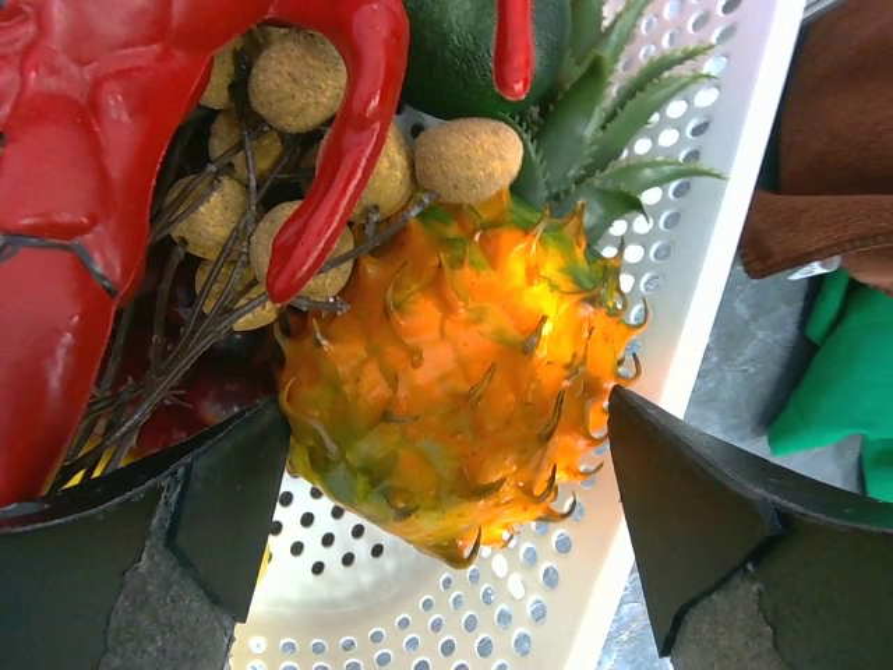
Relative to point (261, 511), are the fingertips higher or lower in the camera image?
higher
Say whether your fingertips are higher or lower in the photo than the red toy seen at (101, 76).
lower
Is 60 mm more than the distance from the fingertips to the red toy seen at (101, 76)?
no
